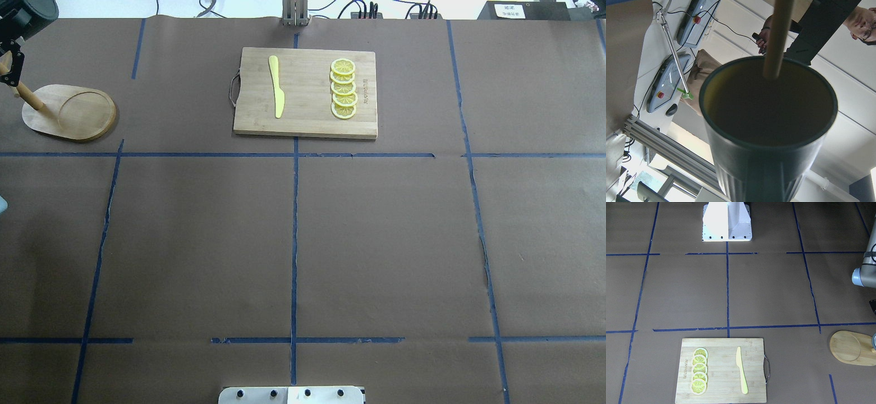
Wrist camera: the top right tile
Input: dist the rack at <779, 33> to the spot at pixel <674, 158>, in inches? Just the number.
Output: 23.0
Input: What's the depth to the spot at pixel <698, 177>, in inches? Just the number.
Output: 24.4
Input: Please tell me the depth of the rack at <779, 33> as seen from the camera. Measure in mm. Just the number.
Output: 115
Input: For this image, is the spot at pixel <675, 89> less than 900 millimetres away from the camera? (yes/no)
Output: no
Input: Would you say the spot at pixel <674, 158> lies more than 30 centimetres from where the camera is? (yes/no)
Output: yes
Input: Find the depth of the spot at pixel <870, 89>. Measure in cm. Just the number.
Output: 225.8
